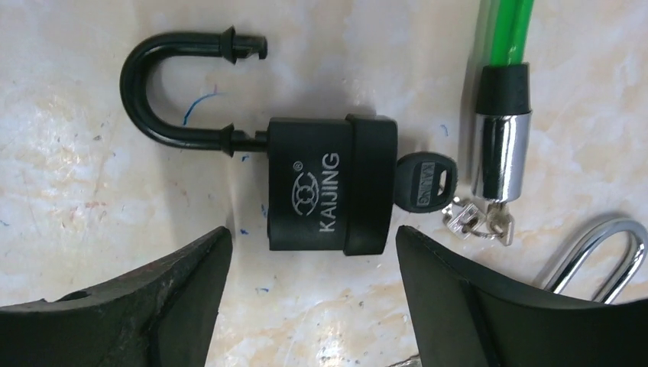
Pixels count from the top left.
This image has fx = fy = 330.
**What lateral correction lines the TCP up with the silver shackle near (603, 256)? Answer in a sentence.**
Measured sideways from the fingers, the position of the silver shackle near (603, 256) is 17.6 cm to the right.

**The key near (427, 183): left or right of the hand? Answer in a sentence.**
Relative to the gripper, the key near (427, 183) is on the right.

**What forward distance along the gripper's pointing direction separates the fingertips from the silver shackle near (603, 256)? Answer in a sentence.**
In the pointing direction, the distance still to close between the jaws and the silver shackle near (603, 256) is 1.5 cm.

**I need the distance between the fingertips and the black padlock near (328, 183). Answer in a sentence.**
The black padlock near (328, 183) lies roughly 3.4 cm from the fingertips.

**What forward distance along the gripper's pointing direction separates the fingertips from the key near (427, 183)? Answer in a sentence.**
The remaining forward travel before the fingers are even with the key near (427, 183) is 0.8 cm.

